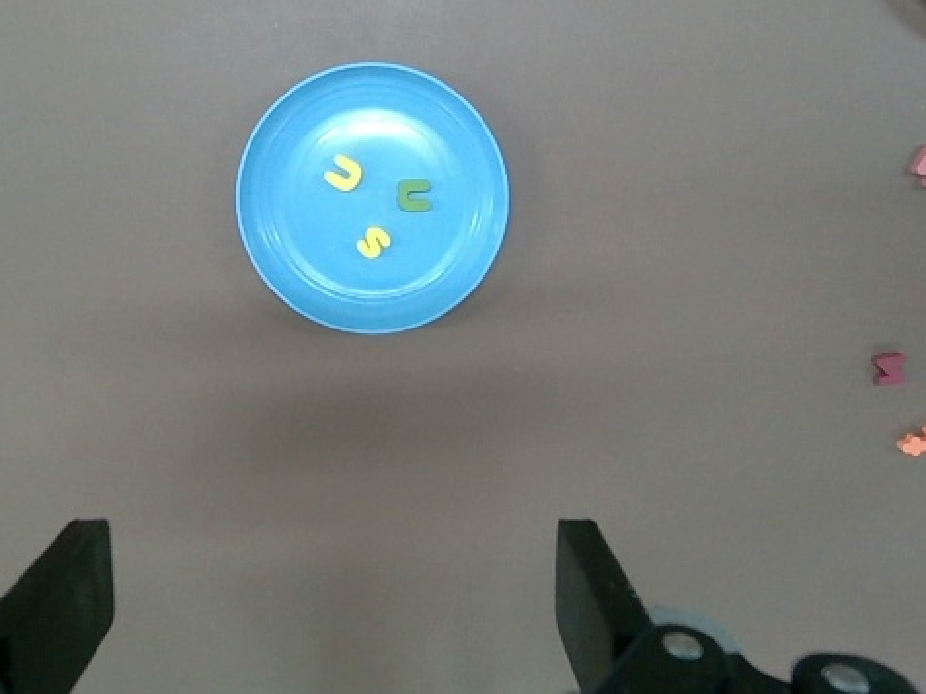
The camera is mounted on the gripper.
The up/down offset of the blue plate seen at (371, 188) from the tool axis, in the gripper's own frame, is 7.3 centimeters up.
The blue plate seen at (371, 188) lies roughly 41.7 centimeters from the fingertips.
